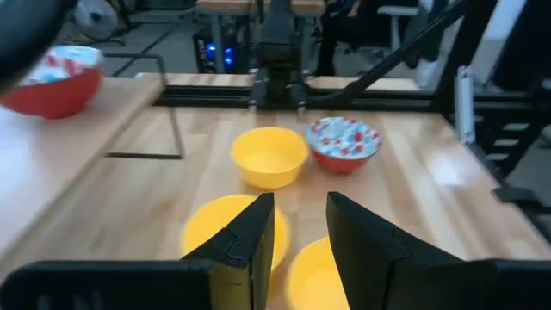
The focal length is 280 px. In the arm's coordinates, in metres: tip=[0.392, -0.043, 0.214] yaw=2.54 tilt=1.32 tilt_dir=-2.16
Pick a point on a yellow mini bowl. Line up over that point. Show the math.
Yellow mini bowl: at (314, 291)
Where the gripper would land: below the image
Gap right in the image ≈ 0.023 m
Gap up in the image ≈ 0.087 m
Image right, in the arm's axes = (cos(yaw), sin(yaw)) = (cos(2.54), sin(2.54)) = (-0.824, 0.566)
Image up, in the arm's axes = (-sin(yaw), cos(yaw)) = (-0.566, -0.824)
Move = gap right × image right + gap up × image up = 0.023 × (-0.824, 0.566) + 0.087 × (-0.566, -0.824) = (-0.068, -0.059) m
Target = tip + move = (0.392, -0.043) + (-0.068, -0.059) = (0.324, -0.102) m
Distance to move = √((-0.068)² + (-0.059)²) = 0.090 m
Already lined up (within 0.02 m)? 0.090 ≥ 0.02, so no
